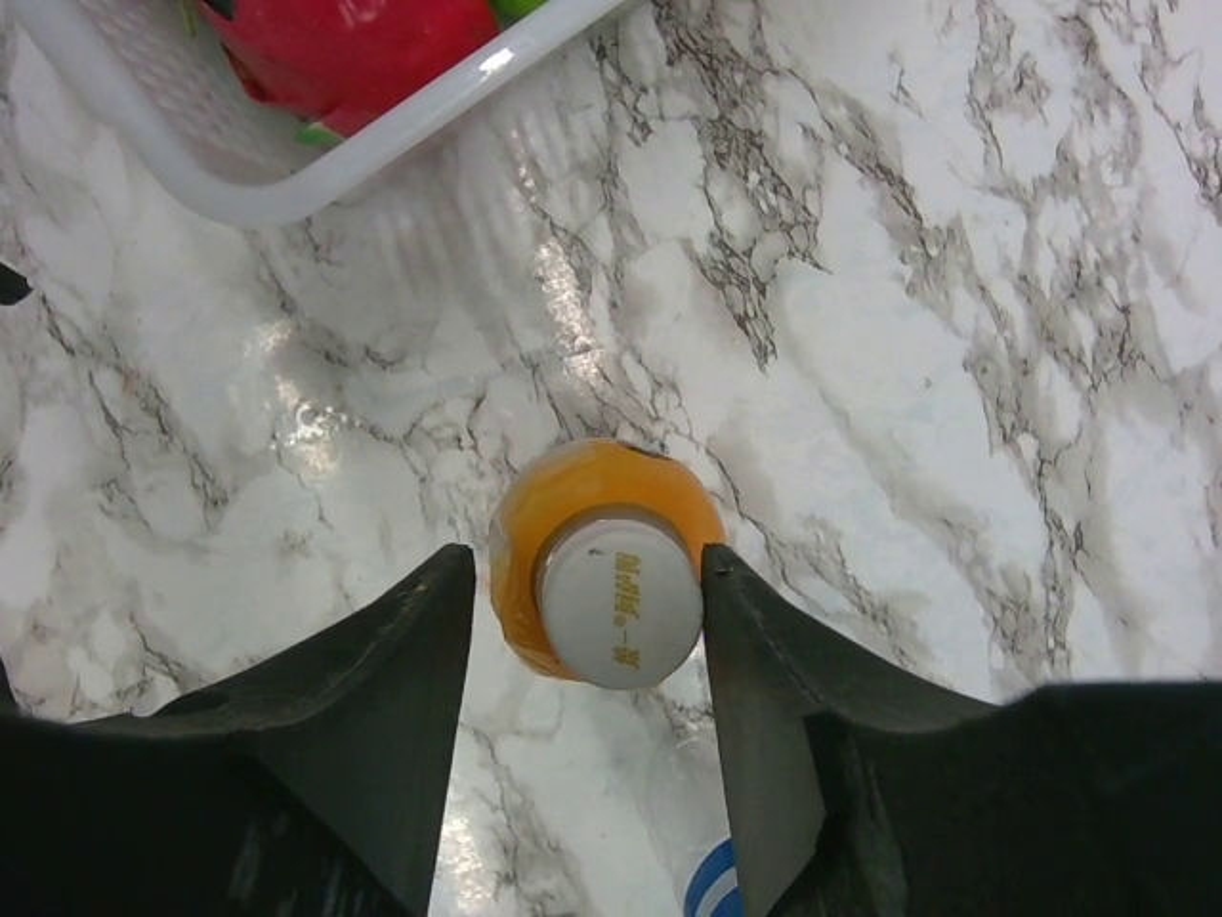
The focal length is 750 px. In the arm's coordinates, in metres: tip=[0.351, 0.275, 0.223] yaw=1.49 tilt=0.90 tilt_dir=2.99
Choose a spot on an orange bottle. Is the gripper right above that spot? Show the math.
Orange bottle: at (604, 526)
Going straight down, the gripper lands at: (585, 561)
Offset right in the image ≈ 0.003 m
Offset up in the image ≈ 0.007 m
Image right, in the arm's axes = (cos(yaw), sin(yaw)) = (cos(1.49), sin(1.49)) = (0.081, 0.997)
Image up, in the arm's axes = (-sin(yaw), cos(yaw)) = (-0.997, 0.081)
Move = offset right · image right + offset up · image up = 0.003 · (0.081, 0.997) + 0.007 · (-0.997, 0.081) = (-0.007, 0.004) m
Goal = tip + move = (0.351, 0.275) + (-0.007, 0.004) = (0.344, 0.279) m
Distance to move = √((-0.007)² + 0.004²) = 0.008 m
Lined up (within 0.02 m)? 0.008 < 0.02, so yes
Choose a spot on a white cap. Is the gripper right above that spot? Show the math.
White cap: at (621, 606)
Going straight down, the gripper lands at: (585, 561)
Offset right in the image ≈ 0.007 m
Offset up in the image ≈ -0.008 m
Image right, in the arm's axes = (cos(yaw), sin(yaw)) = (cos(1.49), sin(1.49)) = (0.081, 0.997)
Image up, in the arm's axes = (-sin(yaw), cos(yaw)) = (-0.997, 0.081)
Move = offset right · image right + offset up · image up = 0.007 · (0.081, 0.997) + (-0.008) · (-0.997, 0.081) = (0.009, 0.006) m
Goal = tip + move = (0.351, 0.275) + (0.009, 0.006) = (0.360, 0.281) m
Distance to move = √(0.009² + 0.006²) = 0.011 m
Lined up (within 0.02 m)? 0.011 < 0.02, so yes
